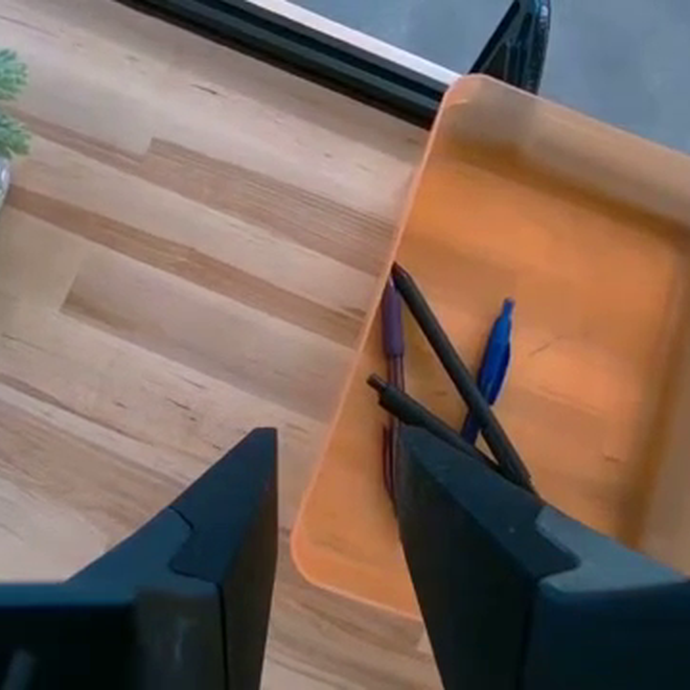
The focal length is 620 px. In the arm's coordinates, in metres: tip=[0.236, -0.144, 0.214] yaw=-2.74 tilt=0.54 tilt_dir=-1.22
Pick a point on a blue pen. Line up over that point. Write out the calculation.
Blue pen: pixel (497, 353)
Spot straight below the gripper: (293, 459)
Gap right in the picture ≈ 0.112 m
Gap up in the picture ≈ 0.058 m
Picture right, in the arm's axes = (cos(yaw), sin(yaw)) = (cos(-2.74), sin(-2.74)) = (-0.920, -0.391)
Picture up, in the arm's axes = (-sin(yaw), cos(yaw)) = (0.391, -0.920)
Move = gap right · picture right + gap up · picture up = 0.112 · (-0.920, -0.391) + 0.058 · (0.391, -0.920) = (-0.080, -0.097) m
Goal = tip + move = (0.236, -0.144) + (-0.080, -0.097) = (0.156, -0.241) m
Length of the move = √((-0.080)² + (-0.097)²) = 0.126 m
Lined up already (within 0.02 m)? 0.126 ≥ 0.02, so no
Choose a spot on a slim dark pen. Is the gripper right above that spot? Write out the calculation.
Slim dark pen: pixel (437, 342)
Spot straight below the gripper: (293, 459)
Gap right in the picture ≈ 0.078 m
Gap up in the picture ≈ 0.063 m
Picture right, in the arm's axes = (cos(yaw), sin(yaw)) = (cos(-2.74), sin(-2.74)) = (-0.920, -0.391)
Picture up, in the arm's axes = (-sin(yaw), cos(yaw)) = (0.391, -0.920)
Move = gap right · picture right + gap up · picture up = 0.078 · (-0.920, -0.391) + 0.063 · (0.391, -0.920) = (-0.047, -0.088) m
Goal = tip + move = (0.236, -0.144) + (-0.047, -0.088) = (0.189, -0.232) m
Length of the move = √((-0.047)² + (-0.088)²) = 0.100 m
Lined up (within 0.02 m)? 0.100 ≥ 0.02, so no
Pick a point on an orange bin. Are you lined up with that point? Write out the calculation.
Orange bin: pixel (570, 219)
Spot straight below the gripper: (293, 459)
Gap right in the picture ≈ 0.165 m
Gap up in the picture ≈ 0.141 m
Picture right, in the arm's axes = (cos(yaw), sin(yaw)) = (cos(-2.74), sin(-2.74)) = (-0.920, -0.391)
Picture up, in the arm's axes = (-sin(yaw), cos(yaw)) = (0.391, -0.920)
Move = gap right · picture right + gap up · picture up = 0.165 · (-0.920, -0.391) + 0.141 · (0.391, -0.920) = (-0.097, -0.194) m
Goal = tip + move = (0.236, -0.144) + (-0.097, -0.194) = (0.139, -0.338) m
Length of the move = √((-0.097)² + (-0.194)²) = 0.217 m
Lined up (within 0.02 m)? 0.217 ≥ 0.02, so no
